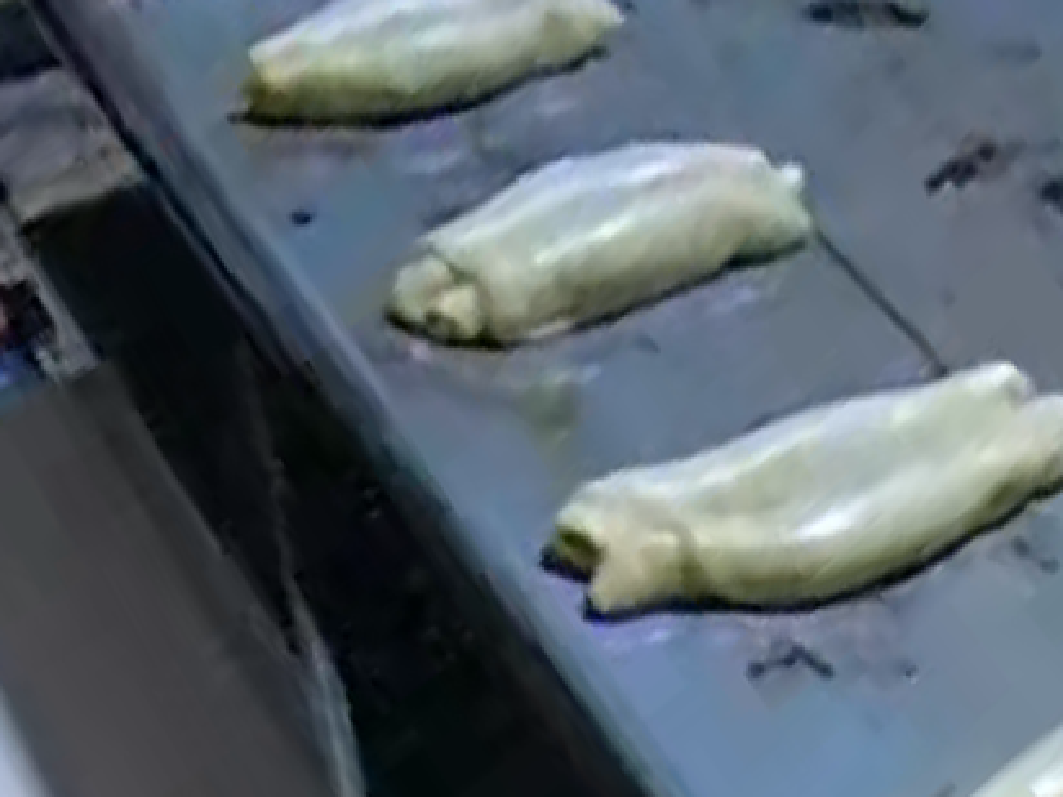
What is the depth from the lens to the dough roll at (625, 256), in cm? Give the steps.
Edges: (387, 306), (805, 174)
Physical span parallel to the image plane ≈ 10.7 cm
Span in the image = √((805 − 387)² + (306 − 174)²) = 438 px
Focal length ≈ 2050 px
Depth = focal length × physical span ÷ span in the image = 2050 × 10.7 ÷ 438 = 50.1 cm
